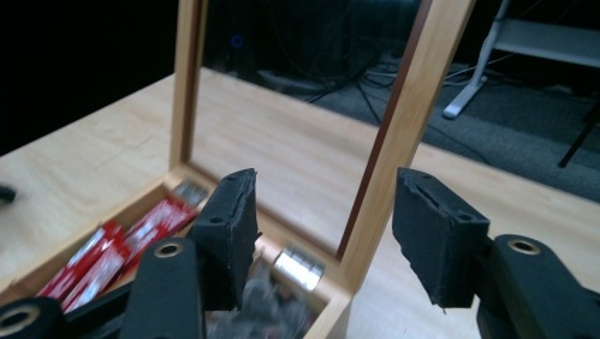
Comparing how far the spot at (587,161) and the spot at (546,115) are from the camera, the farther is the spot at (546,115).
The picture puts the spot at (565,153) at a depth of 4.4 ft.
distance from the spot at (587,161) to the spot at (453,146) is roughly 1.7 ft
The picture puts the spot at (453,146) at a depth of 4.6 ft.
